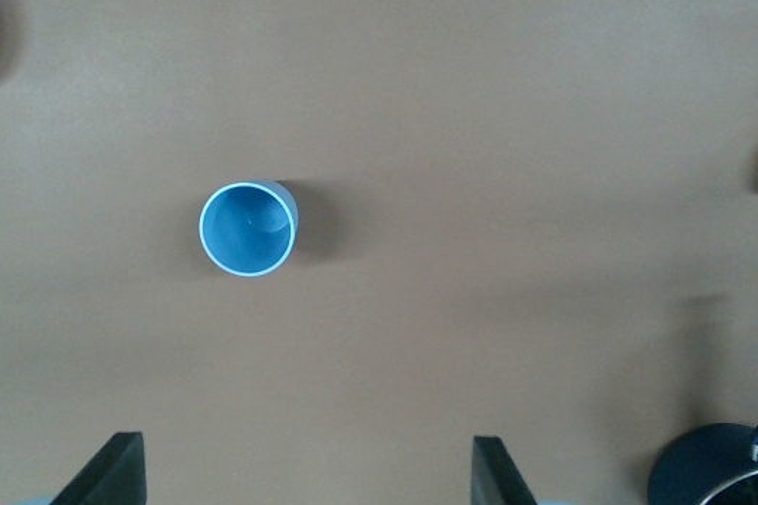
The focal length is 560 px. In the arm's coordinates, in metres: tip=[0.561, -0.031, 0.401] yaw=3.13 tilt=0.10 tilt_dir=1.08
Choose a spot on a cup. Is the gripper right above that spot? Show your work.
Cup: pixel (249, 222)
Going straight down, the gripper lands at: (354, 224)
Offset right in the picture: about -0.105 m
Offset up in the picture: about 0.003 m
Picture right, in the arm's axes = (cos(yaw), sin(yaw)) = (cos(3.13), sin(3.13)) = (-1.000, 0.012)
Picture up, in the arm's axes = (-sin(yaw), cos(yaw)) = (-0.012, -1.000)
Move = offset right * picture right + offset up * picture up = -0.105 * (-1.000, 0.012) + 0.003 * (-0.012, -1.000) = (0.105, -0.004) m
Target = tip + move = (0.561, -0.031) + (0.105, -0.004) = (0.666, -0.035) m
Length of the move = sqrt(0.105^2 + (-0.004)^2) = 0.105 m
Lined up (within 0.02 m)? 0.105 >= 0.02, so no
